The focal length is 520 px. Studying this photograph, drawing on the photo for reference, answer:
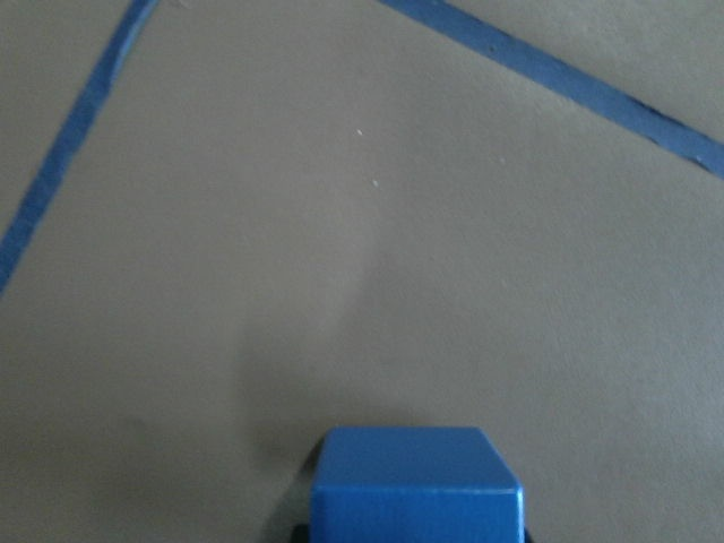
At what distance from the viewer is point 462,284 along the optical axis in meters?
0.176

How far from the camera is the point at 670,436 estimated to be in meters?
0.170

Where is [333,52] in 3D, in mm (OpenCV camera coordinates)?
(-10, -75, 180)

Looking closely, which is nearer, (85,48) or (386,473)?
(386,473)

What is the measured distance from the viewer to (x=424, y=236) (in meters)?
0.177

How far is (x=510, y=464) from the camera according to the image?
0.173 meters

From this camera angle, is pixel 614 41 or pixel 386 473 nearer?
pixel 386 473

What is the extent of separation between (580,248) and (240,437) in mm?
131

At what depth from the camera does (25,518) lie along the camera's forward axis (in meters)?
0.183

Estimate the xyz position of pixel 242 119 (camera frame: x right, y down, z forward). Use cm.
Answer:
(-4.2, -5.2, 18.2)

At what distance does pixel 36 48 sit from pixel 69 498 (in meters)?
0.160

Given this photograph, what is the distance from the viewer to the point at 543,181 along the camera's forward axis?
17.5 centimetres

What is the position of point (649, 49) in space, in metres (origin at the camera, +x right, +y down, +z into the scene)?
(0.096, -0.074, 0.174)

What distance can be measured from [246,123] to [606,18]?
12.7cm

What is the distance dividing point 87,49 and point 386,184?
117 millimetres

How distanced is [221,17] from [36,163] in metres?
0.084

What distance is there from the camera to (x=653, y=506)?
170 millimetres

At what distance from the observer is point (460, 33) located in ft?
0.584

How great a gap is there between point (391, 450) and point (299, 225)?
0.080 m

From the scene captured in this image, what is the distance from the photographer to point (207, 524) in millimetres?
179

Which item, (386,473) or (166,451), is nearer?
(386,473)
